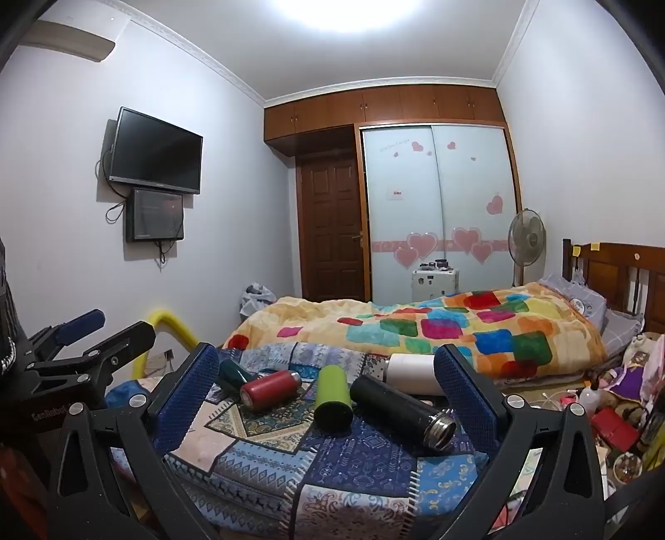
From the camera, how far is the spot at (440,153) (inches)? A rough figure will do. 80 inches
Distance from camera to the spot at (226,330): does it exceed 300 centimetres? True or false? False
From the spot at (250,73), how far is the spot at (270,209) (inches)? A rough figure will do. 59 inches
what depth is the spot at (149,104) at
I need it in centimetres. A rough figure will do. 106 centimetres
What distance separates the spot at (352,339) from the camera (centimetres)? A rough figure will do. 82 centimetres
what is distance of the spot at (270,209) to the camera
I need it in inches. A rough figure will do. 106 inches
